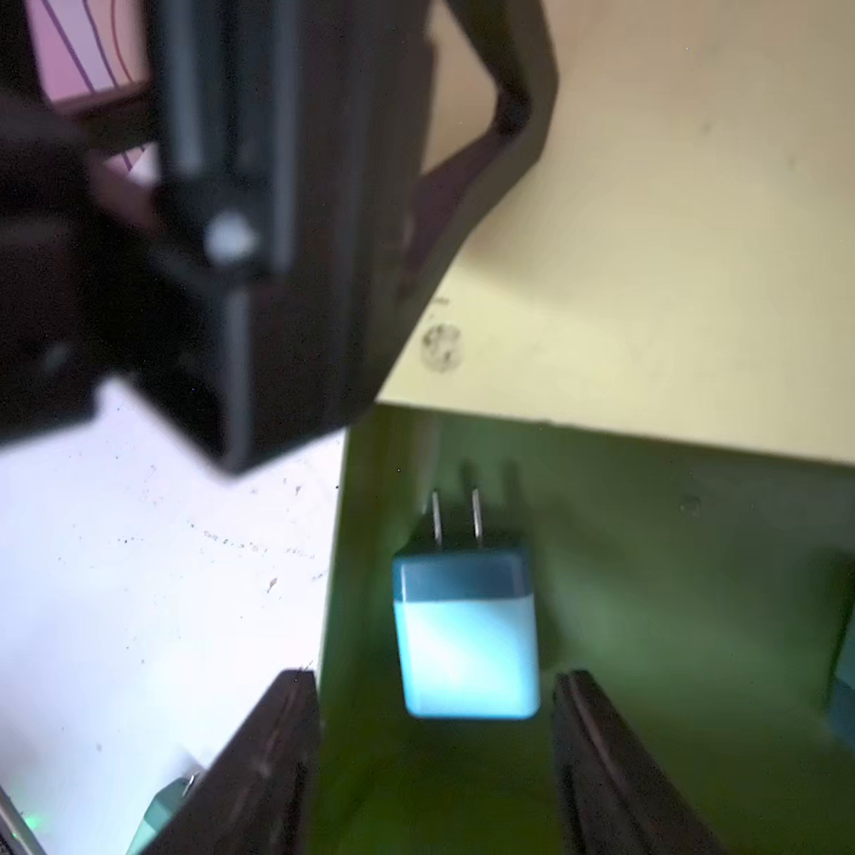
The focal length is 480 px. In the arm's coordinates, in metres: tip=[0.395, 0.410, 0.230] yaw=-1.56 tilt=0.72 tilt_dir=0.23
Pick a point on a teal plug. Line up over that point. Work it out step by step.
Teal plug: pixel (465, 636)
Spot straight below the gripper: (478, 654)
Gap right in the image ≈ -0.004 m
Gap up in the image ≈ 0.005 m
Image right, in the arm's axes = (cos(yaw), sin(yaw)) = (cos(-1.56), sin(-1.56)) = (0.011, -1.000)
Image up, in the arm's axes = (-sin(yaw), cos(yaw)) = (1.000, 0.011)
Move = gap right × image right + gap up × image up = -0.004 × (0.011, -1.000) + 0.005 × (1.000, 0.011) = (0.005, 0.004) m
Goal = tip + move = (0.395, 0.410) + (0.005, 0.004) = (0.400, 0.414) m
Length of the move = √(0.005² + 0.004²) = 0.006 m
Lined up to begin with (within 0.02 m)? 0.006 < 0.02, so yes
